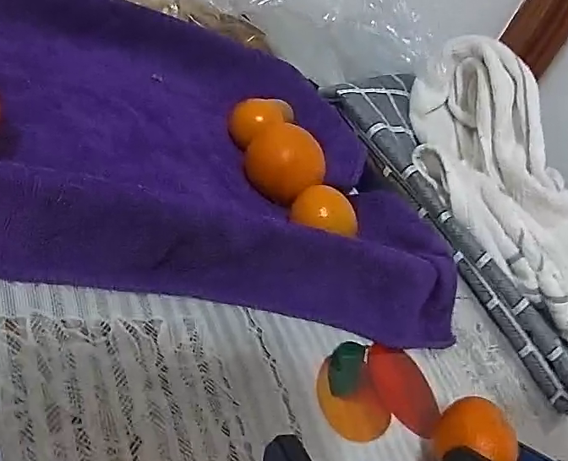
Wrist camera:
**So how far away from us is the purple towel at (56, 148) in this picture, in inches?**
It's 8 inches away.

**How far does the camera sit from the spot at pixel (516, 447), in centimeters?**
The camera is 20 centimeters from the spot at pixel (516, 447).

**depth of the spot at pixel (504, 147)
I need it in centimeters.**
40 centimeters.

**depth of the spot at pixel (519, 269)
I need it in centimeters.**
About 37 centimeters from the camera.

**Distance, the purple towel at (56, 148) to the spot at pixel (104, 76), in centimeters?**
Roughly 9 centimeters in a straight line.

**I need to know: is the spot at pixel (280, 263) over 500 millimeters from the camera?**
no

